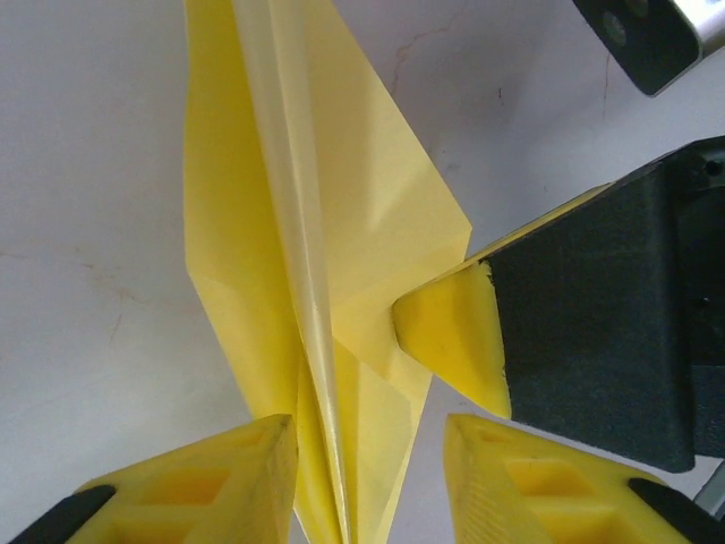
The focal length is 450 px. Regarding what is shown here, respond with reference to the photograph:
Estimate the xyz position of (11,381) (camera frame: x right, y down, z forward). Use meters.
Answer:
(-0.078, 0.024, 0.098)

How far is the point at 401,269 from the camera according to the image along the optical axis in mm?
131

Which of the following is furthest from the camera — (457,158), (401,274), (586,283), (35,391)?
(457,158)

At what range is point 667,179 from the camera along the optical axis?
0.07 metres

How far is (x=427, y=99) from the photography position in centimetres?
14.5

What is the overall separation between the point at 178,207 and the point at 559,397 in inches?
3.82

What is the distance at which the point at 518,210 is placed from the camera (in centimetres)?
16.7

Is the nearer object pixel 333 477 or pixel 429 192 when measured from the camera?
pixel 333 477

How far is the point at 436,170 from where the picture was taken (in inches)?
5.35

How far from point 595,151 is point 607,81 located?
0.03 metres

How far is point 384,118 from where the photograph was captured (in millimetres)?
132

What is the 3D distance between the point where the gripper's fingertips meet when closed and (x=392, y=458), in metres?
0.04

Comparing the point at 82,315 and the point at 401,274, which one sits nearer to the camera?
the point at 82,315

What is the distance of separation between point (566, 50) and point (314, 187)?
126 mm

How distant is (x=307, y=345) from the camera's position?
0.11 m

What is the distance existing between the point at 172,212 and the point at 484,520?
3.75 inches

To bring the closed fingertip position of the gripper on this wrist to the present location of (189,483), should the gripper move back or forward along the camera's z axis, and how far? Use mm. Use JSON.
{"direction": "back", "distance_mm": 21}

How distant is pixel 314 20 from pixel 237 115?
0.04 metres

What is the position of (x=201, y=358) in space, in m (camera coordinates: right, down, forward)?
(-0.042, 0.023, 0.116)

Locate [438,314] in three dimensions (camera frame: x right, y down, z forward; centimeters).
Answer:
(1.8, 1.0, 10.7)

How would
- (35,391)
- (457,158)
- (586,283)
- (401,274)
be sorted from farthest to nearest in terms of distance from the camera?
(457,158)
(401,274)
(35,391)
(586,283)

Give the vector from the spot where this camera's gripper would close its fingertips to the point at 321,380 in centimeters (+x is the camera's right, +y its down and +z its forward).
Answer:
(-1.2, -0.8, 1.8)

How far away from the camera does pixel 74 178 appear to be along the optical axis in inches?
3.97

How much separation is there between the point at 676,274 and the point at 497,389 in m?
0.04

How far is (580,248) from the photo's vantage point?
0.08 meters

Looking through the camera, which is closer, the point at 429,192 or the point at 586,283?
the point at 586,283

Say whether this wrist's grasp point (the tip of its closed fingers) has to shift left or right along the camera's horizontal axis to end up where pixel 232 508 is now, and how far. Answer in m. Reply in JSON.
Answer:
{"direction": "left", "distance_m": 0.019}
